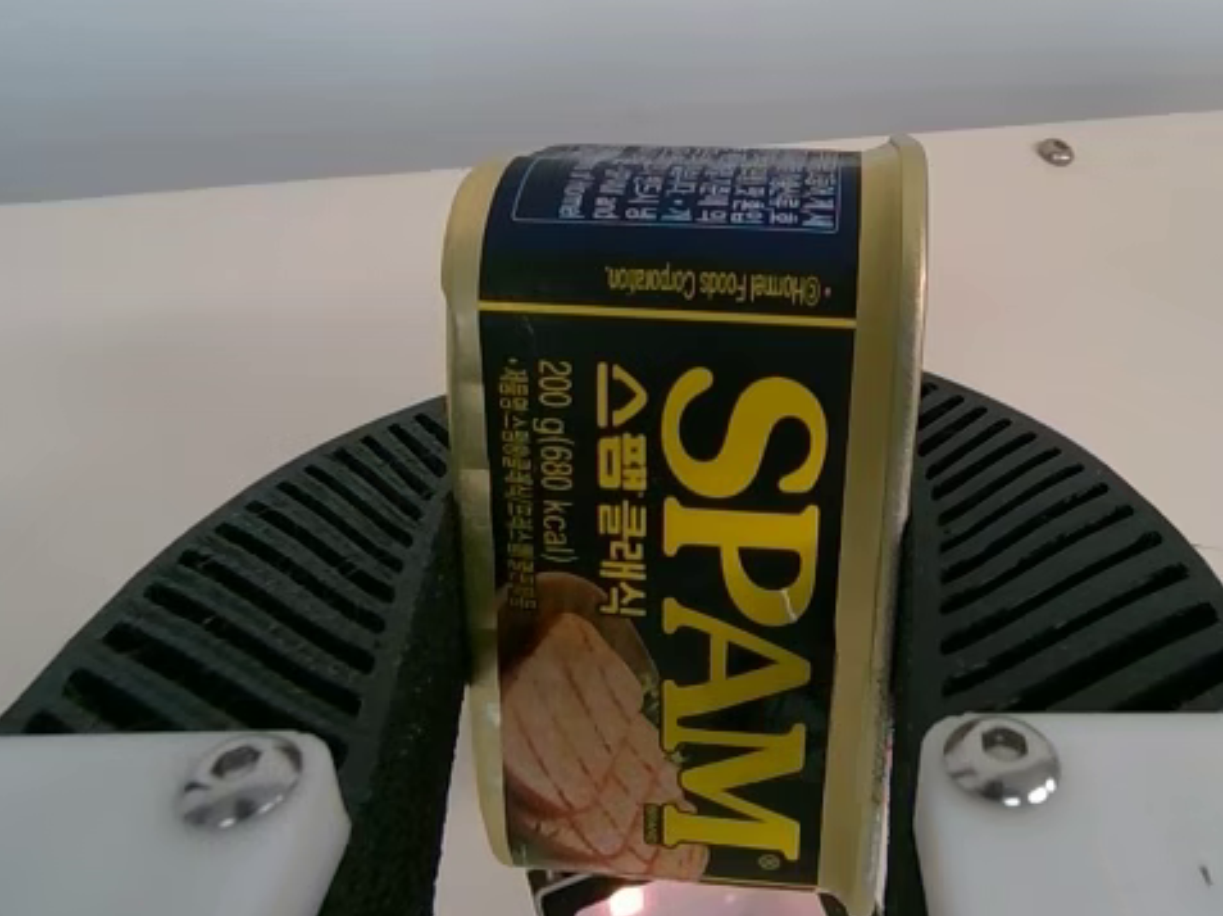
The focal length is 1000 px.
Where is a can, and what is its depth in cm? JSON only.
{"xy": [688, 327], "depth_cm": 9.7}
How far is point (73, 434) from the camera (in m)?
0.226
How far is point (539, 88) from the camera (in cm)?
35.3
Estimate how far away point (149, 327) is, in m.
0.248
